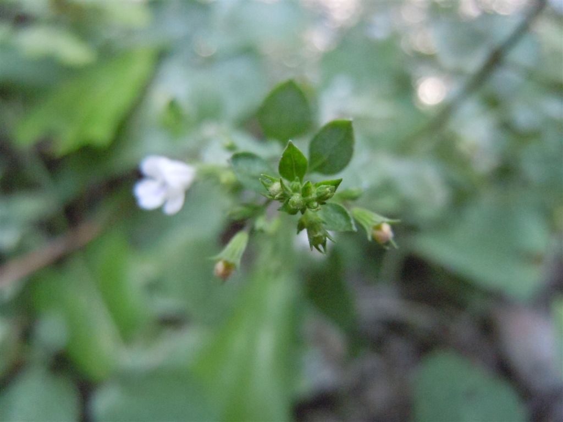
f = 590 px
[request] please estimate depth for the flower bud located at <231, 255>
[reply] 8.3cm
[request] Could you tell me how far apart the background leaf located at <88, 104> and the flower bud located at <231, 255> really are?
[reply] 7.6cm
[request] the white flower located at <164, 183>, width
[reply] 1.0cm
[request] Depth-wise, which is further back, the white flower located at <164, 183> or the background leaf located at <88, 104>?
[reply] the background leaf
